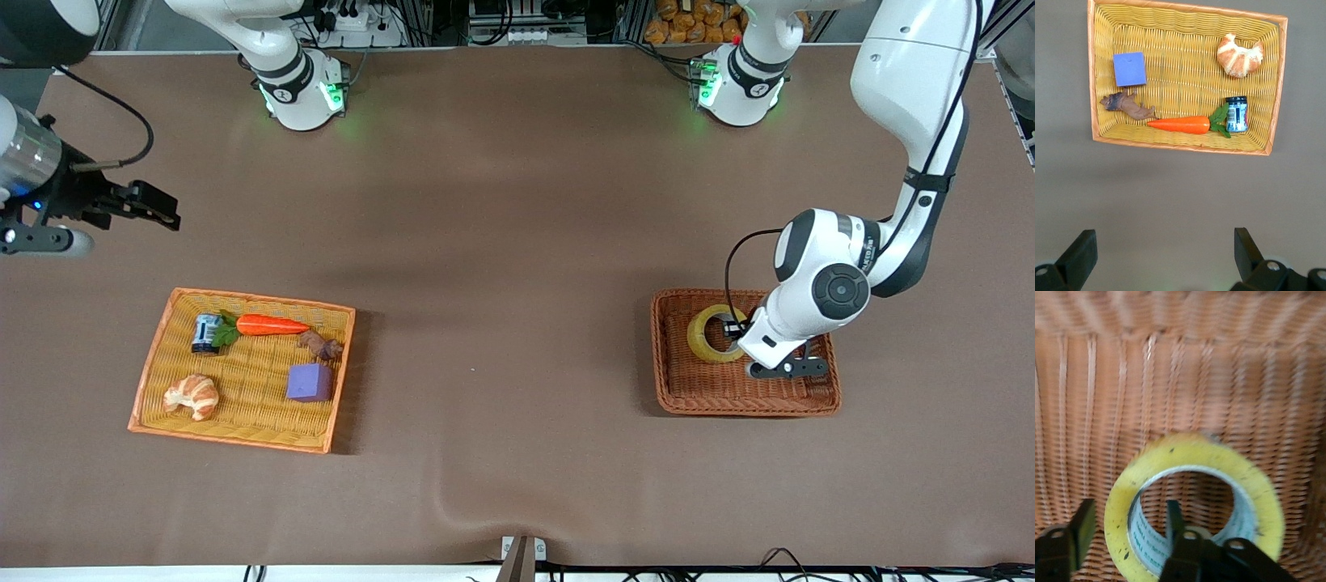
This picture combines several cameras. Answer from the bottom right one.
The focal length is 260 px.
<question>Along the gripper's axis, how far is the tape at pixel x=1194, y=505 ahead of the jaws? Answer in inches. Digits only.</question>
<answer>2</answer>
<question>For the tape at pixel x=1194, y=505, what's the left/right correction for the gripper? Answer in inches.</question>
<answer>2 right</answer>
